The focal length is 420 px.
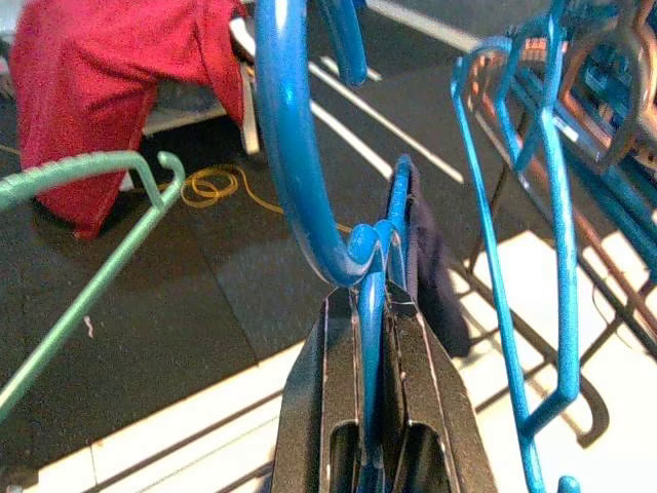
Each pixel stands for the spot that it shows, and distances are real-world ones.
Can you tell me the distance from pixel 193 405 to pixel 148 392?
10.5 cm

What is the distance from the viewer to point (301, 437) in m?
0.065

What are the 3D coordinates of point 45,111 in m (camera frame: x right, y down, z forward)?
(-0.753, -0.350, 1.061)

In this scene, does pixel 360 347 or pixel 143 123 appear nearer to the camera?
pixel 360 347

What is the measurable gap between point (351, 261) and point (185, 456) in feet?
2.896

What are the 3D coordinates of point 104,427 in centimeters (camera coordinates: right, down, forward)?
(-46.8, 37.0, 82.8)

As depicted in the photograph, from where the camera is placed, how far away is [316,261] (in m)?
0.064

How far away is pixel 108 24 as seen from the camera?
104.3 centimetres

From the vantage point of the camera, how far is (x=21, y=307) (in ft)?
3.342

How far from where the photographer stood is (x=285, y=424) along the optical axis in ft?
0.222

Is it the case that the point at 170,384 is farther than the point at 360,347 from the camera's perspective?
Yes

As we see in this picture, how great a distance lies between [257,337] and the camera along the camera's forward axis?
0.961m

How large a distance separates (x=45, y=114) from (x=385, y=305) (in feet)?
4.224

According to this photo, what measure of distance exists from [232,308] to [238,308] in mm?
15

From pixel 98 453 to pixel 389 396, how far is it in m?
0.943

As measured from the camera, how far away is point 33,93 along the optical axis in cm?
116.9

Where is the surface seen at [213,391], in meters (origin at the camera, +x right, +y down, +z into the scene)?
(-0.259, 0.312, 0.876)

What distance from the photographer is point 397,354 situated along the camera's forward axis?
76 millimetres

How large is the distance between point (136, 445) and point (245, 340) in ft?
0.974

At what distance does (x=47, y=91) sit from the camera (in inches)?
41.47

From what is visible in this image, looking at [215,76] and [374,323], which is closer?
[374,323]
